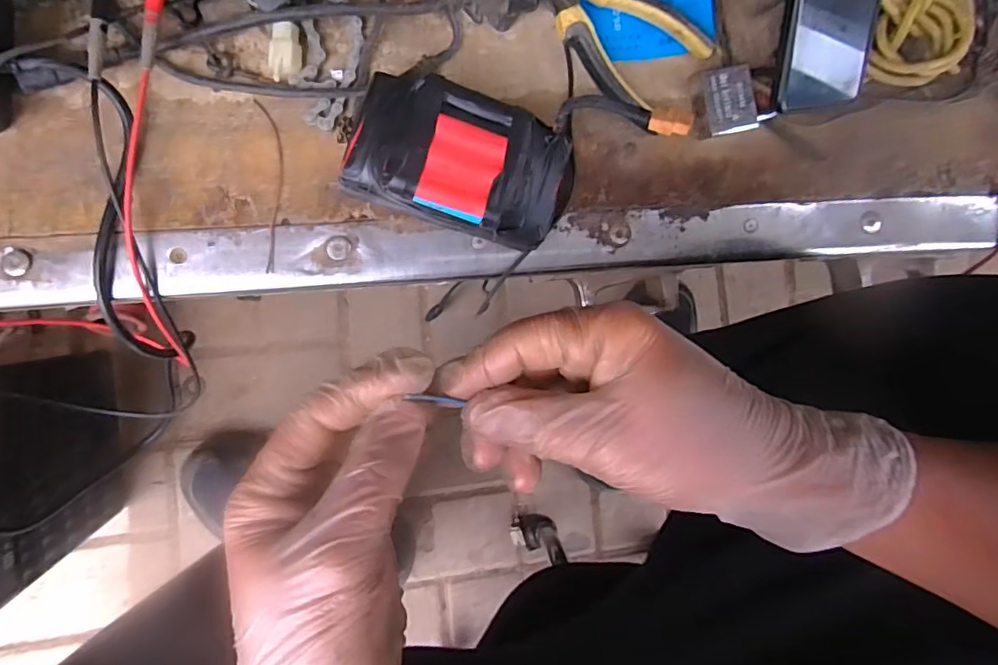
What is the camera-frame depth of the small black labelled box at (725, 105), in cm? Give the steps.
Edge pixels: (723, 66), (732, 133)
True span across the line of sight ~ 4.9 cm
Span in pixels = sqrt((732 - 723)**2 + (133 - 66)**2) = 68 px
Focal length ~ 550 px
Depth = focal length * true span / span in pixels = 550 * 4.9 / 68 = 39.6 cm
